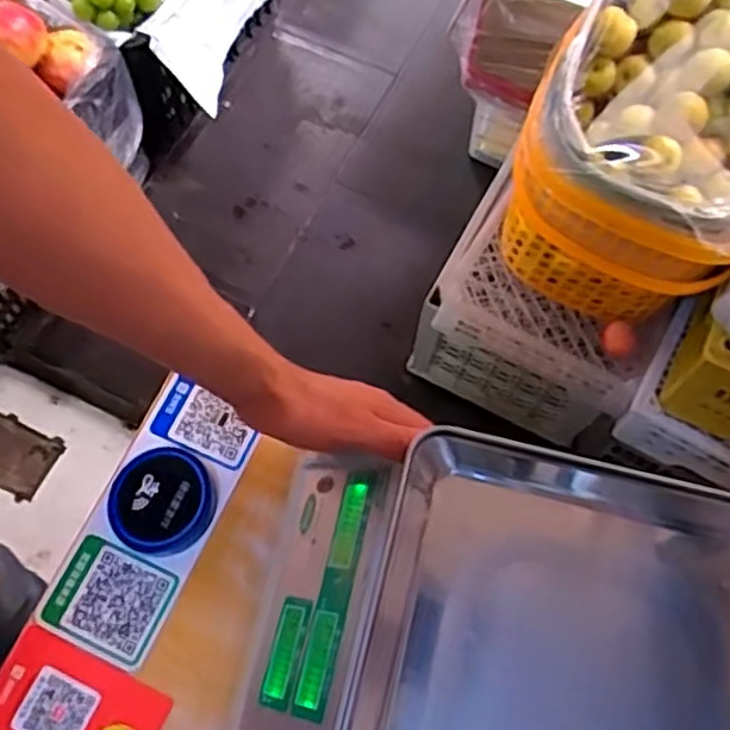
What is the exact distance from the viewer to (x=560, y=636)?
59.5 cm

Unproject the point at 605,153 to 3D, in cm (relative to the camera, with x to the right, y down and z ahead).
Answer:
(24.1, -21.3, 75.4)

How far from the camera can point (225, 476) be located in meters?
0.56

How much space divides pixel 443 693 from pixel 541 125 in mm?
570

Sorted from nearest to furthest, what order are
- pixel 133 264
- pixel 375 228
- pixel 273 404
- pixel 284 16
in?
pixel 133 264 → pixel 273 404 → pixel 375 228 → pixel 284 16

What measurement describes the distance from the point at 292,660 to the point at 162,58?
40.43 inches

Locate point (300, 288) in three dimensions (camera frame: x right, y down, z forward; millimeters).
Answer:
(-115, -136, 1326)

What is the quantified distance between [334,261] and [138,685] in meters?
0.93

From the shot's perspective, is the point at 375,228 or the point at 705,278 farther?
the point at 375,228

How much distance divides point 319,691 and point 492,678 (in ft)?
0.77

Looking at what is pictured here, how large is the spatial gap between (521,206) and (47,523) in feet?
2.90

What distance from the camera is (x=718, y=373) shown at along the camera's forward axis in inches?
31.55

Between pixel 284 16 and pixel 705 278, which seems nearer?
pixel 705 278

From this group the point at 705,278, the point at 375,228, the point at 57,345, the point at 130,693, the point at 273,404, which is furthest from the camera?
the point at 375,228

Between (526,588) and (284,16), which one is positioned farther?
(284,16)

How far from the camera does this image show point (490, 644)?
2.034 feet

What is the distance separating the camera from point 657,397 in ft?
2.92

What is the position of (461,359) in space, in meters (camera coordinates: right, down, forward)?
(0.147, -0.009, 1.145)

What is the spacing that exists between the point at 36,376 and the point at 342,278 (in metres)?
0.56

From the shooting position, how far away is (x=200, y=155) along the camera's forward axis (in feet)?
4.72

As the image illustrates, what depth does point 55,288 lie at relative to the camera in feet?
1.27

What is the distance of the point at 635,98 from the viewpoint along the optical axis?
2.950ft

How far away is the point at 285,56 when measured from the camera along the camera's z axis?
1.53 m
